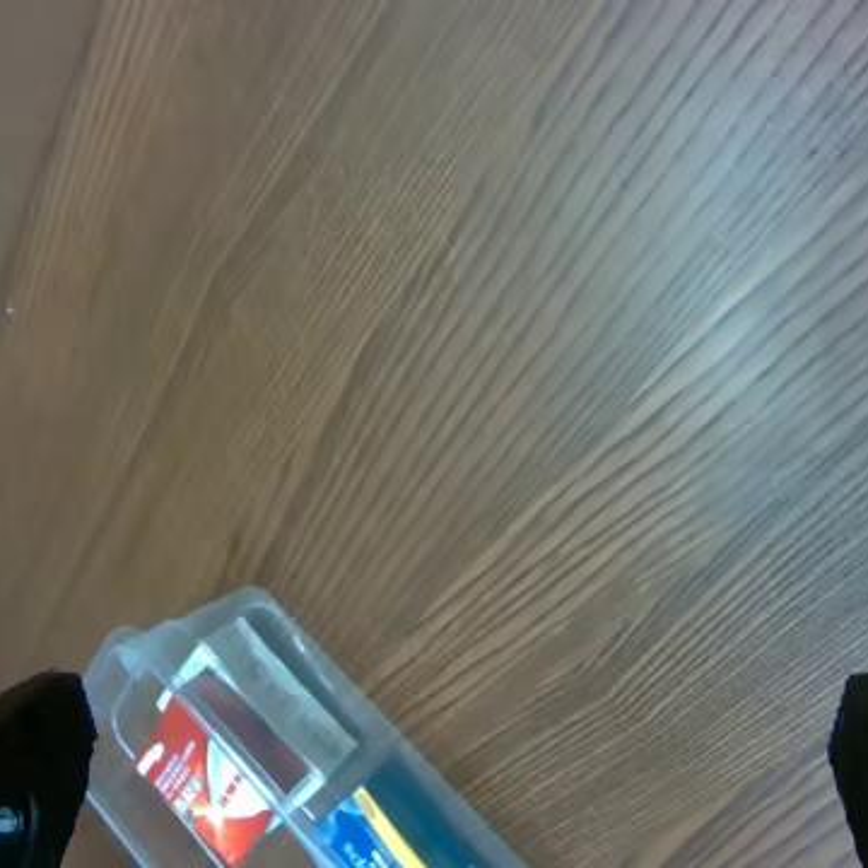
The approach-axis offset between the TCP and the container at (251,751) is 24.6 cm.
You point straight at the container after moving 11.2 cm left and 26.9 cm down.
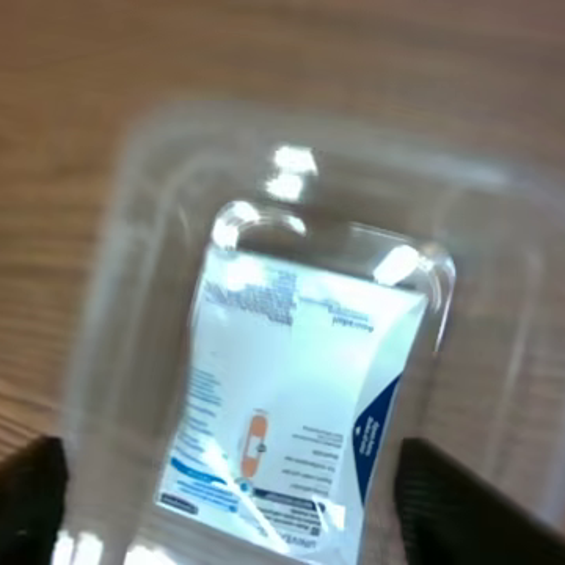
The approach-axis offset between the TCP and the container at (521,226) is 13.4 cm.
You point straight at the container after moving 12.6 cm right and 0.3 cm up.
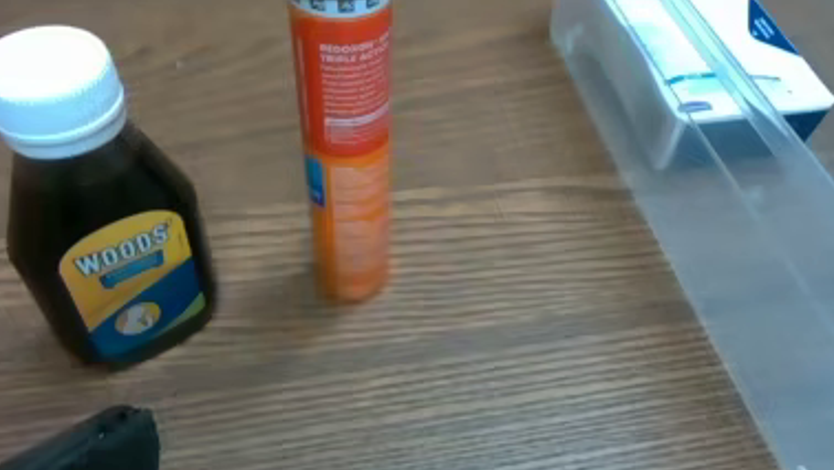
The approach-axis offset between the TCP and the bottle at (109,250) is 10.1 cm.
